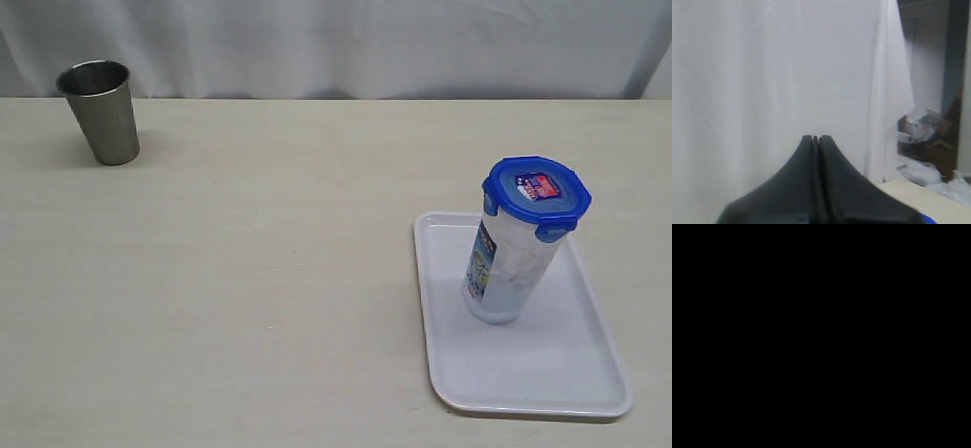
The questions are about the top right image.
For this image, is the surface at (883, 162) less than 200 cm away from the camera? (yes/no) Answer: Yes
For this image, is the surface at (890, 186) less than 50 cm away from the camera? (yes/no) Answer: No
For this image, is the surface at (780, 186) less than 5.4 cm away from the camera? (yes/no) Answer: No
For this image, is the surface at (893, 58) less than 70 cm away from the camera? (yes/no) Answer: No
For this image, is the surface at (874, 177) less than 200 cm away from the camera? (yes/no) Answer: Yes
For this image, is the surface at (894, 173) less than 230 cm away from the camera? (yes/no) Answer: Yes
